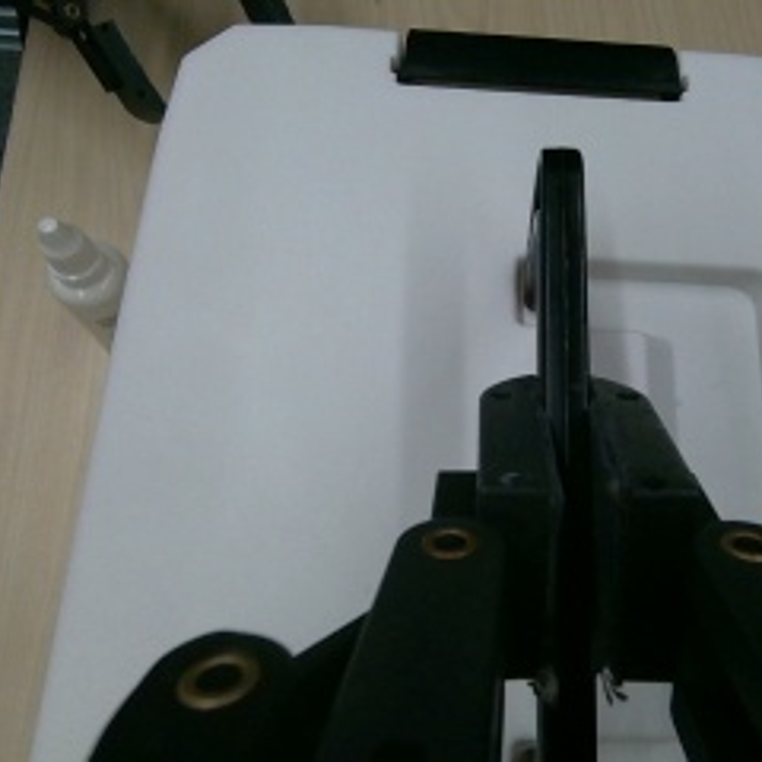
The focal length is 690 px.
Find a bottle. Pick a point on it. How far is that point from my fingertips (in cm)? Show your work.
Where the fingertips would meet: pixel (542, 421), depth ≈ 11.2 cm
Bottle: pixel (90, 268), depth ≈ 26.8 cm
Forward = object depth - fingertip depth = 26.8 - 11.2 = 15.6 cm
Right of the fingertips ≈ -16.4 cm
Down from the fingertips ≈ -5.0 cm
Straight-line distance = √(forward² + right² + down²) = √(15.6² + (-16.4)² + (-5.0)²) = 23.2 cm
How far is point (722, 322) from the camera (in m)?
0.136
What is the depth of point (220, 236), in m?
0.122
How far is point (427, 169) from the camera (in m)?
0.133
